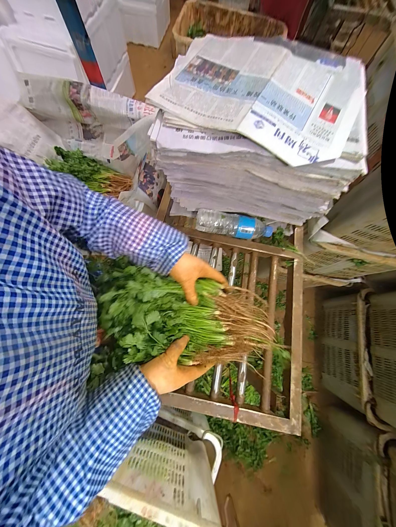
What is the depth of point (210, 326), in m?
0.304
